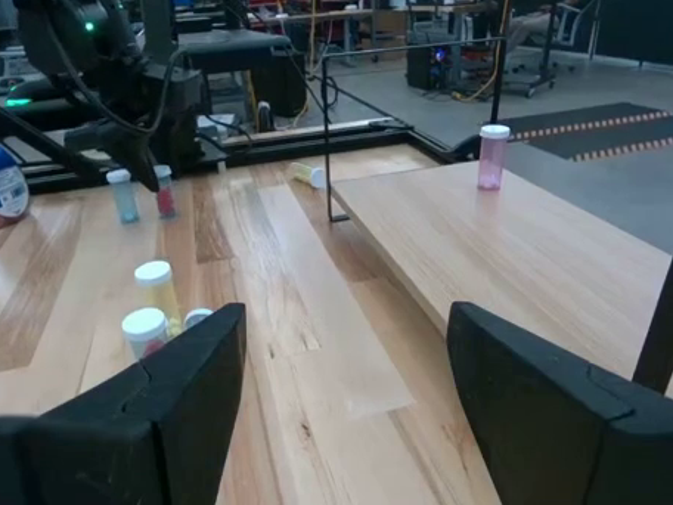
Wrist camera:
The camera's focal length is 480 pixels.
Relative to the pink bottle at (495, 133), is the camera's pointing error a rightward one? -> No.
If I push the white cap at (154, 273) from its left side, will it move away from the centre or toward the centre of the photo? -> Toward the centre.
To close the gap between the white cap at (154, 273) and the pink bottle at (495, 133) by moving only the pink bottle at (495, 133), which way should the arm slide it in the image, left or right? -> Left.
